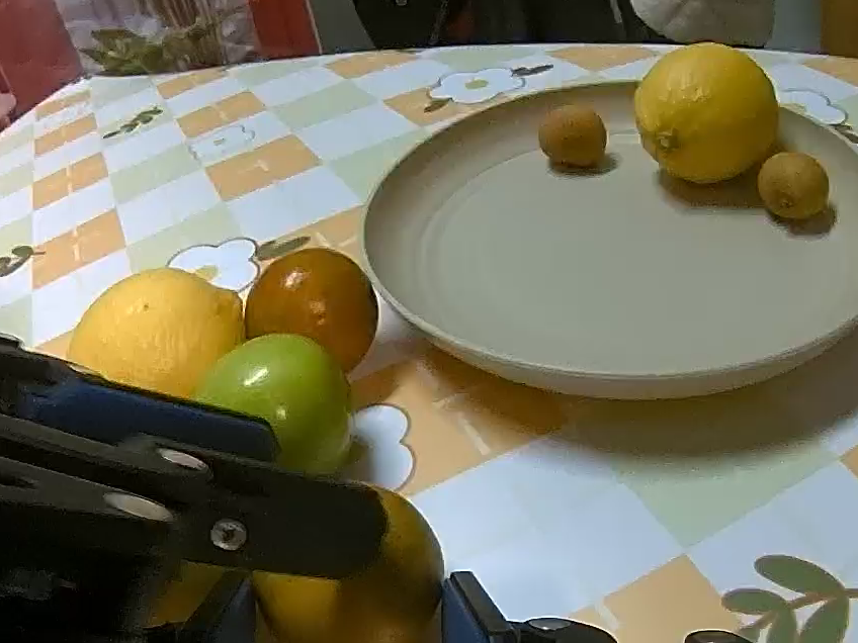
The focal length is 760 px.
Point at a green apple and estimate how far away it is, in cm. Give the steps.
Location: (279, 379)
Endpoints: (230, 351), (349, 441)
Apparent size = sqrt((349 - 230)^2 + (441 - 351)^2) = 149 px
Real size: about 4.2 cm
Distance = focal length * real size / apparent size = 760 * 4.2 / 149 = 21.4 cm
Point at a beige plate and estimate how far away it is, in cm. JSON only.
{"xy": [605, 284], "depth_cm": 24.7}
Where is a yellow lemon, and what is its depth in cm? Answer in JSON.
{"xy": [706, 105], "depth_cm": 23.7}
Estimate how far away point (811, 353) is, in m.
0.173
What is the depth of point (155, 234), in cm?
36.9
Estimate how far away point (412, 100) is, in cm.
40.8
